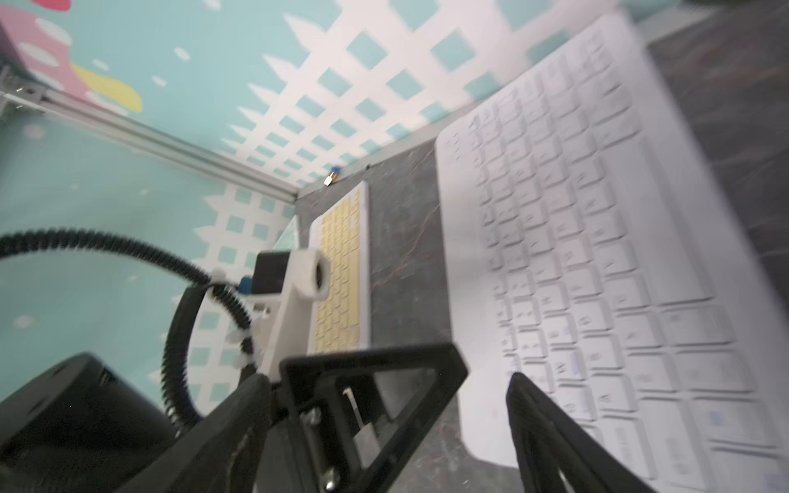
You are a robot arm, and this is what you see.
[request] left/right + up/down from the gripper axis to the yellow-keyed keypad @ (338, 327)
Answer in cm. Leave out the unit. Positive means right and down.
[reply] [-6.2, 14.9]
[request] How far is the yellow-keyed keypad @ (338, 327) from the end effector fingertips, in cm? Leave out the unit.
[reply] 24.9
